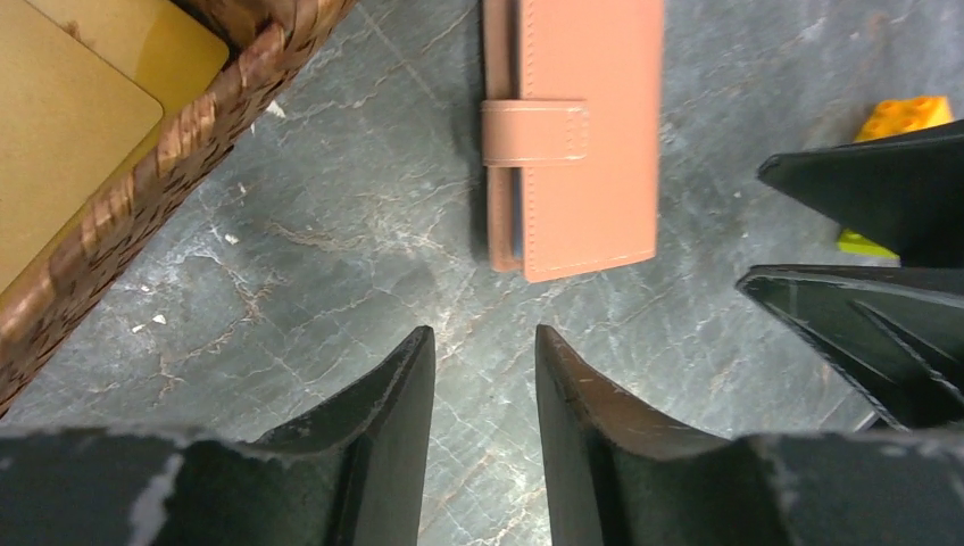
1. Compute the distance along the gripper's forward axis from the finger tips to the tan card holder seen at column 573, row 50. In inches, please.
3.3 in
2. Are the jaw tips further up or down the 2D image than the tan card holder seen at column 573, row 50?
Down
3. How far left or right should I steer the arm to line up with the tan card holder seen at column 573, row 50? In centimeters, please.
Right: 3.1 cm
